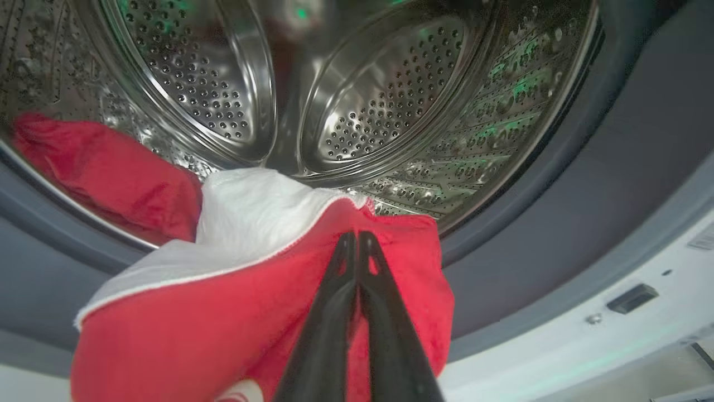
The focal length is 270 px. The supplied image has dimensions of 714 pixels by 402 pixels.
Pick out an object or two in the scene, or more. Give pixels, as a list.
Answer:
- steel drum (385,101)

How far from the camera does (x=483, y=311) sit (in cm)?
17.6
